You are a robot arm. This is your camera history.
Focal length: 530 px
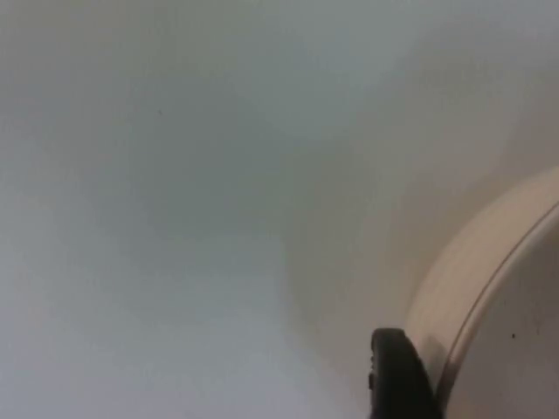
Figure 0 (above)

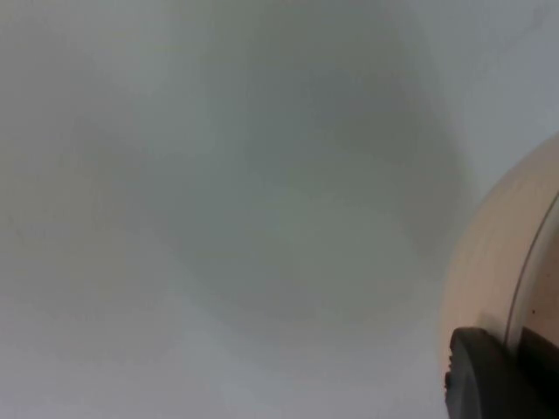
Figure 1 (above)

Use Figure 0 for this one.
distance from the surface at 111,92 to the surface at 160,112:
1.4 centimetres.
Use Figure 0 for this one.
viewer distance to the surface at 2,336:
15.7 centimetres.
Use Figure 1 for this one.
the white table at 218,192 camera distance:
23.7 centimetres.
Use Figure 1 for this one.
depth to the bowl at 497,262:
12.0 centimetres.
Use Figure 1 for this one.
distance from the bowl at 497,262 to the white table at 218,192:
14.1 centimetres.
